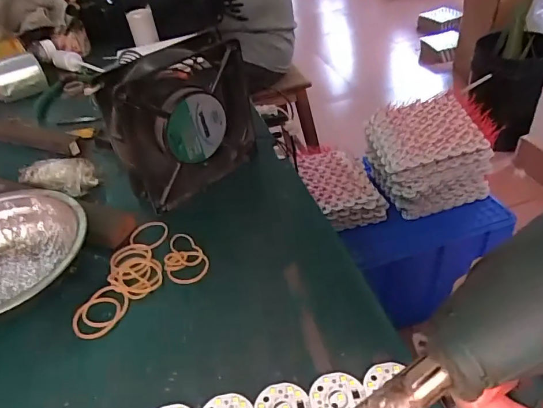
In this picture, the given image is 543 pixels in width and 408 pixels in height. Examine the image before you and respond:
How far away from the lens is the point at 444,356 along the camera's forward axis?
139 millimetres

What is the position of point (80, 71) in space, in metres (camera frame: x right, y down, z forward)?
(-0.290, -0.200, 0.653)

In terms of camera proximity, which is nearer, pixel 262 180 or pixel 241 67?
pixel 262 180

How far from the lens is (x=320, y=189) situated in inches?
41.01

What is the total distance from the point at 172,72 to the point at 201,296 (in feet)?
0.630

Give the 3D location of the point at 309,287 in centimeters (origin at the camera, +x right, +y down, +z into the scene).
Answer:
(2.6, 5.7, 29.5)

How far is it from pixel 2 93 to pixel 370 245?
752 mm

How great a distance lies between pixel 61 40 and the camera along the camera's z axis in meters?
0.711

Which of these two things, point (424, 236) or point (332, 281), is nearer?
point (332, 281)

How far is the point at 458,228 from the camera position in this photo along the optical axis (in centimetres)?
100.0

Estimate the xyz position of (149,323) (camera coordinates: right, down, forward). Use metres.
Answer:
(-0.083, 0.081, 0.290)

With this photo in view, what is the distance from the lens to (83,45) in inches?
28.97

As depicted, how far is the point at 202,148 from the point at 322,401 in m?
0.229

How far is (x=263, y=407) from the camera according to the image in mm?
236

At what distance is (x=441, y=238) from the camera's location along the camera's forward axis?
3.232ft

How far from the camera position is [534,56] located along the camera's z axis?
4.964 feet

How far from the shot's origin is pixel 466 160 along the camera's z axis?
0.954m

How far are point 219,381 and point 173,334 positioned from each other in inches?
1.96

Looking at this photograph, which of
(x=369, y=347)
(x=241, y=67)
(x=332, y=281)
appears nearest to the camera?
(x=369, y=347)

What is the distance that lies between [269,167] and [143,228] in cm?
13.1

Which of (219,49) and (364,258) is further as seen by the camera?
(364,258)

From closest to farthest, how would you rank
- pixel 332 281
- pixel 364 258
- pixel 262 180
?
pixel 332 281 → pixel 262 180 → pixel 364 258

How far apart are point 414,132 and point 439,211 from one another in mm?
202
